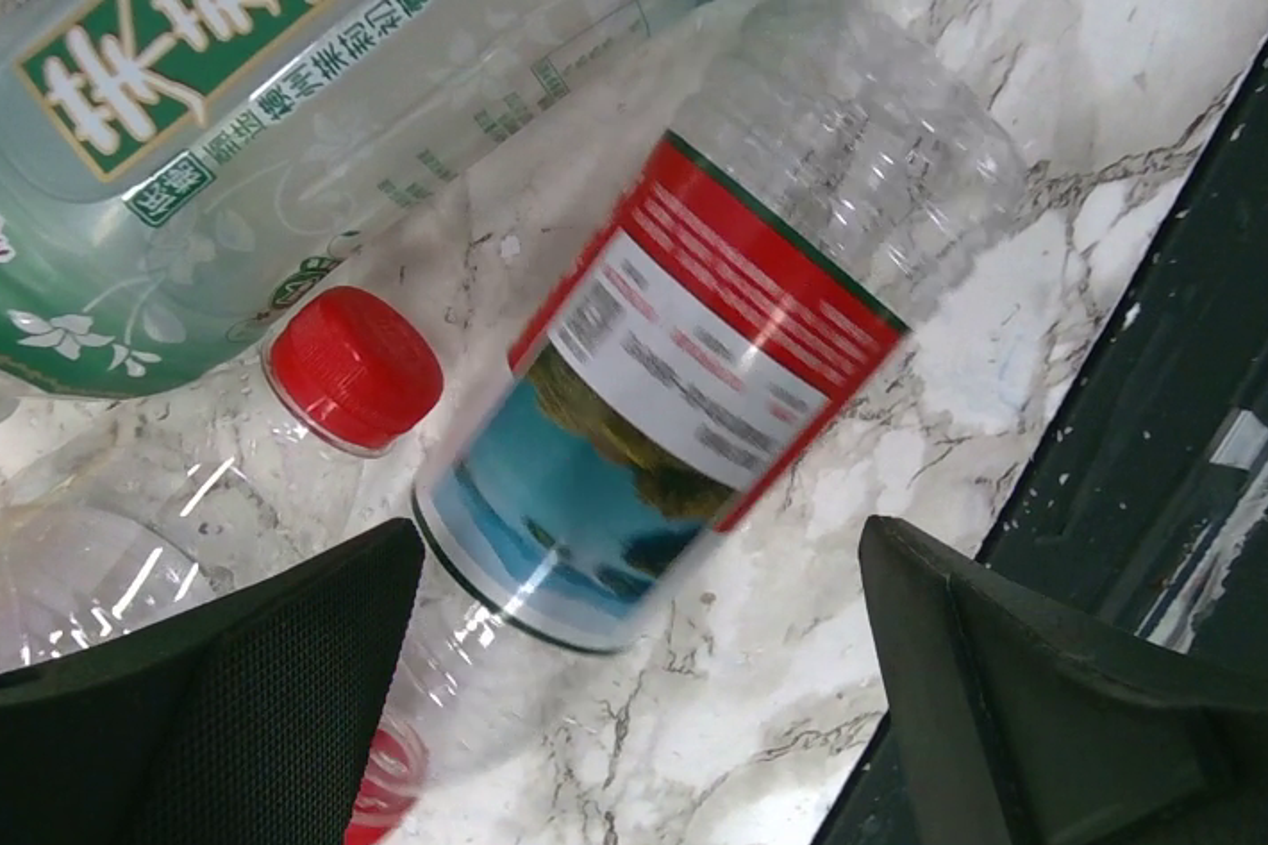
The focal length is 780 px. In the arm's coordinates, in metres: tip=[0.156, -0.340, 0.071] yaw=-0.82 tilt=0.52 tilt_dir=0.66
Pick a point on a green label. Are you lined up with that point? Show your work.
Green label: pixel (131, 70)
Going straight down, the gripper lands at: (638, 535)
Offset right in the image ≈ -0.074 m
Offset up in the image ≈ 0.081 m
Image right, in the arm's axes = (cos(yaw), sin(yaw)) = (cos(-0.82), sin(-0.82)) = (0.682, -0.731)
Image up, in the arm's axes = (-sin(yaw), cos(yaw)) = (0.731, 0.682)
Move = offset right × image right + offset up × image up = -0.074 × (0.682, -0.731) + 0.081 × (0.731, 0.682) = (0.009, 0.109) m
Target = tip + move = (0.156, -0.340) + (0.009, 0.109) = (0.165, -0.231) m
Length of the move = √(0.009² + 0.109²) = 0.109 m
Lined up (within 0.02 m)? 0.109 ≥ 0.02, so no
